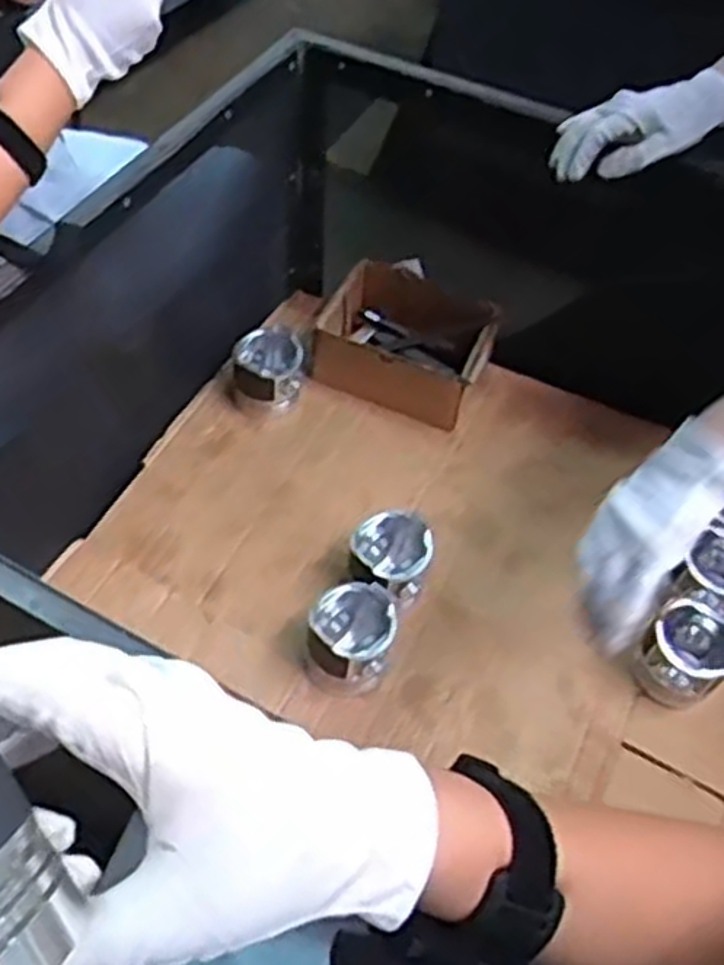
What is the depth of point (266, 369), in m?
1.145
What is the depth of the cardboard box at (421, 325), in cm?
119.2
